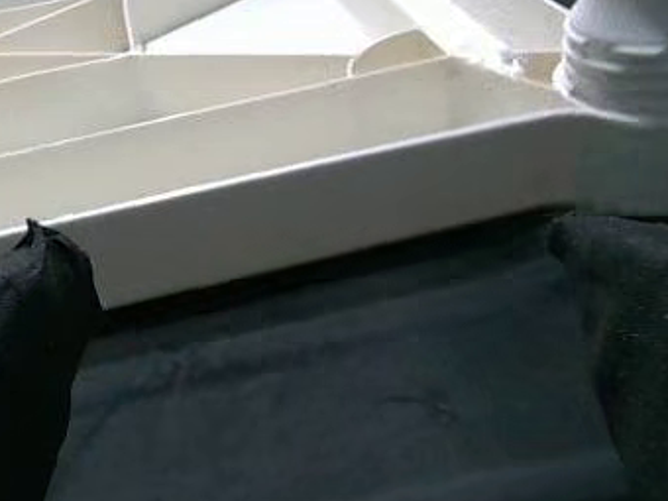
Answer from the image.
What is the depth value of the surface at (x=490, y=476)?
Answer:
Roughly 168 mm from the viewpoint.
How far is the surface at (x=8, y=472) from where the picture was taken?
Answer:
Estimated at 75 mm.
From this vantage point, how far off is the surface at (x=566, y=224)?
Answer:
I'd estimate 105 mm.
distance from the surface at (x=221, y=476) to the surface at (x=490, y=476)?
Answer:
About 55 mm, straight-line.
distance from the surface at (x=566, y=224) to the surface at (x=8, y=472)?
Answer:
It's about 71 mm.
